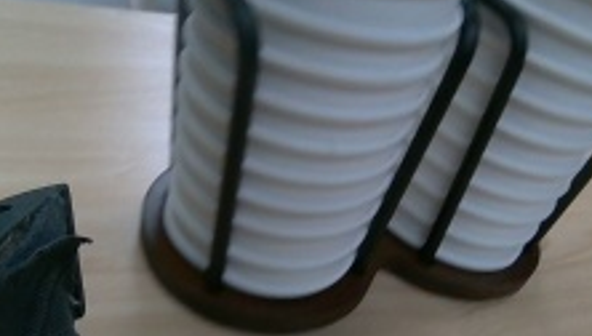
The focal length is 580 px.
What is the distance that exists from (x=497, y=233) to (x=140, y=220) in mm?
160

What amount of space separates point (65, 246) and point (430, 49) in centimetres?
12.6

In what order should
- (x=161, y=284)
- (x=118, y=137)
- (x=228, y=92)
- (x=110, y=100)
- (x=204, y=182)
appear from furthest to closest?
(x=110, y=100), (x=118, y=137), (x=161, y=284), (x=204, y=182), (x=228, y=92)

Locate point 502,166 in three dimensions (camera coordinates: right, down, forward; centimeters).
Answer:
(8.4, 0.0, 23.6)

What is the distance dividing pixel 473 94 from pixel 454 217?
57 mm

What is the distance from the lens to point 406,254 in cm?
26.7

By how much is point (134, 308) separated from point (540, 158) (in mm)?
171

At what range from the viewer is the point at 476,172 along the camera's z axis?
241 mm

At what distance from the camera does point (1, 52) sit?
34.3 centimetres

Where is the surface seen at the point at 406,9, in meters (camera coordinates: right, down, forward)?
(0.030, -0.043, 0.160)

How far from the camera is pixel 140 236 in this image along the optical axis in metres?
0.251

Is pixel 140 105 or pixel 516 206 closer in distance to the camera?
pixel 516 206

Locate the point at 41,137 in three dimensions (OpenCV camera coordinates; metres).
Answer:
(-0.126, -0.015, 0.289)

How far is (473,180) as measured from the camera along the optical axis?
0.243 m

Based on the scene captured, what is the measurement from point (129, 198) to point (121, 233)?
0.077 ft

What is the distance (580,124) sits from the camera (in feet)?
0.737

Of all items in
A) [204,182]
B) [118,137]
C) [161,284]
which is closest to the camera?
[204,182]

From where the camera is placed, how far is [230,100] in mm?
179

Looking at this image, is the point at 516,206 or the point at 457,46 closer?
the point at 457,46

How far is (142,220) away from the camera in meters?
0.246

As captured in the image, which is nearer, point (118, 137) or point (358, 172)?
point (358, 172)

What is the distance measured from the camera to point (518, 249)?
0.274 metres

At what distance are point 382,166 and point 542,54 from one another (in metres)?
0.072
